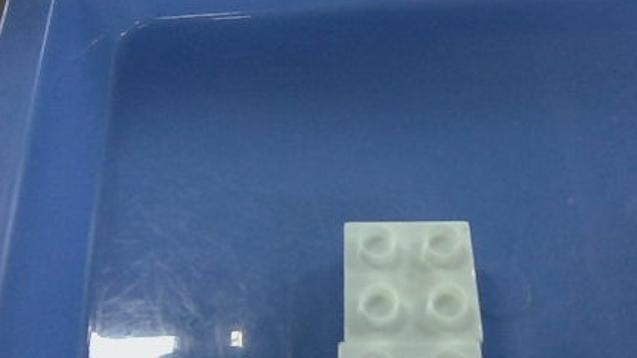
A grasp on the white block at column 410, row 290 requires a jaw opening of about 0.03 m.
